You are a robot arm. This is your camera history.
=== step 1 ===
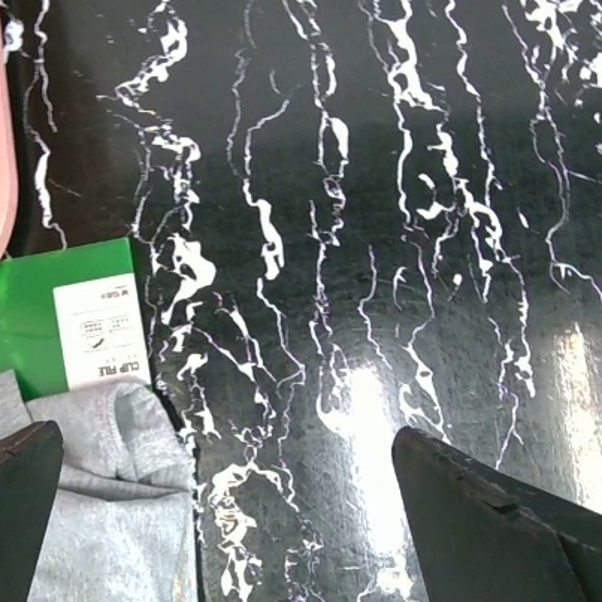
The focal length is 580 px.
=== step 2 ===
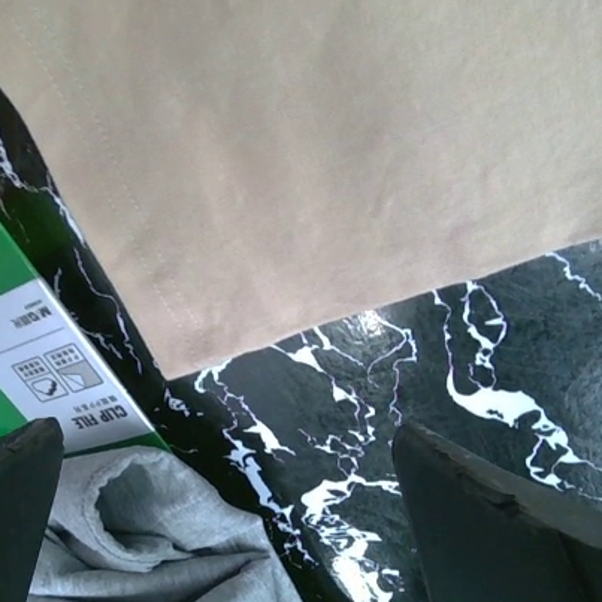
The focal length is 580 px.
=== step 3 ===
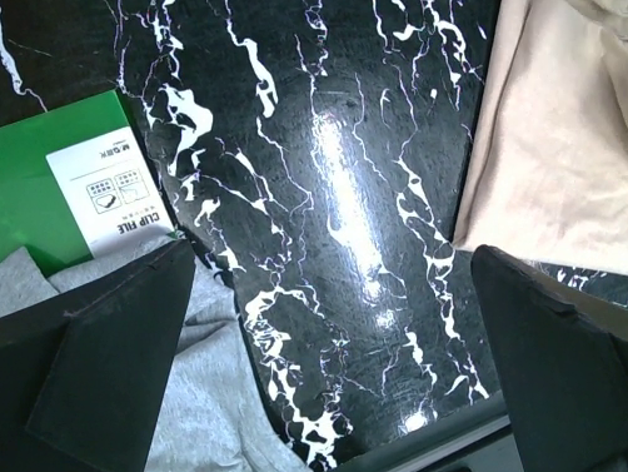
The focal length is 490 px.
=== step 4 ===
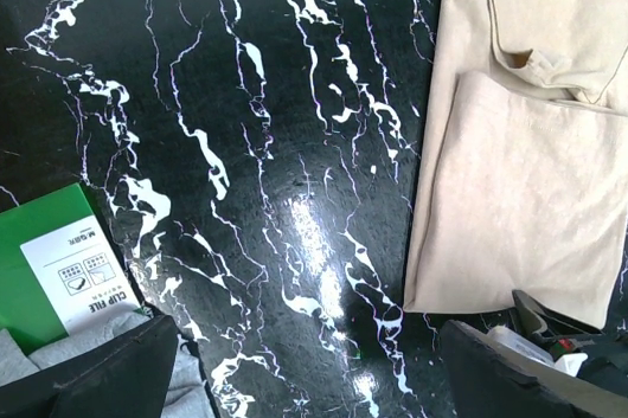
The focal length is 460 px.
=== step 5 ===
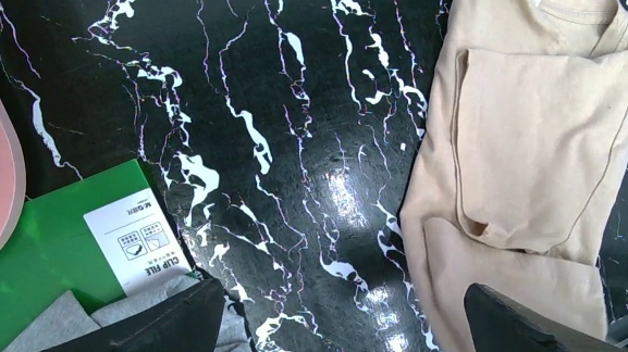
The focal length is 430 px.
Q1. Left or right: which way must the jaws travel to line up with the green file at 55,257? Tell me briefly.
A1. Relative to my fingers, the green file at 55,257 is on my left.

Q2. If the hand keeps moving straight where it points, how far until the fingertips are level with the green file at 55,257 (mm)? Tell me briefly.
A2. The along-axis distance from the fingertips to the green file at 55,257 works out to 109mm.

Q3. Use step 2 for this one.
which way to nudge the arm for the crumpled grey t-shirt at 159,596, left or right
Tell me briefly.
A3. Measured against the claw, the crumpled grey t-shirt at 159,596 lies left.

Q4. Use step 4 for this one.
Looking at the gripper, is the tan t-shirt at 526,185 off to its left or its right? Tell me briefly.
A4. To reach the tan t-shirt at 526,185, the hand has to go right.

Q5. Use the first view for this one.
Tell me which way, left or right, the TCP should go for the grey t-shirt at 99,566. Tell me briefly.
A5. The grey t-shirt at 99,566 is positioned to the gripper's left.

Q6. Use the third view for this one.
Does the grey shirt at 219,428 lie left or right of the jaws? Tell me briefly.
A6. With the gripper as reference, the grey shirt at 219,428 sits to the left.

